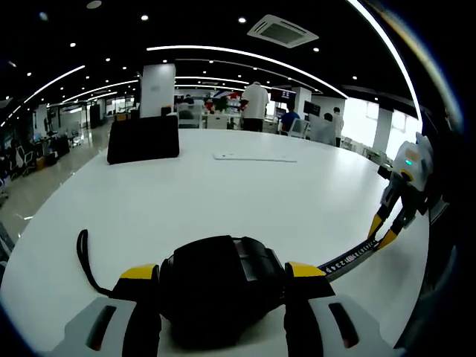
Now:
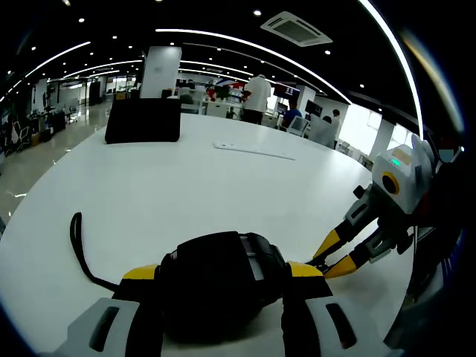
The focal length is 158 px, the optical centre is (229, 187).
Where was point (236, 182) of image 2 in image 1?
[239, 191]
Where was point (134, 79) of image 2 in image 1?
[132, 99]
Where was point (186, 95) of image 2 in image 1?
[185, 111]
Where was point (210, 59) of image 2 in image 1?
[204, 72]
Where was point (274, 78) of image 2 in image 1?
[269, 83]
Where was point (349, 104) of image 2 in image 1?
[345, 99]
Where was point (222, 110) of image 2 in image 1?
[222, 122]
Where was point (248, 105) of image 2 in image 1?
[247, 113]
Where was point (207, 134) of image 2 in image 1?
[207, 146]
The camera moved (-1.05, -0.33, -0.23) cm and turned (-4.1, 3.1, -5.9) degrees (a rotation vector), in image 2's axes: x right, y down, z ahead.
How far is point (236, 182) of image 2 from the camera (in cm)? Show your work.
Match in image 1: (239, 191)
Lens distortion: small
Corrected for the turn = (239, 191) rotated by (4.1, -3.1, 5.9) degrees = (231, 180)
Parallax in x = 231 − 236 = -5 px, too small to triangulate
Estimated depth ≈ 29.1 cm
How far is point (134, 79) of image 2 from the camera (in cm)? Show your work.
Match in image 1: (132, 99)
Lens distortion: too large to triangulate
Estimated depth ≈ 387.8 cm
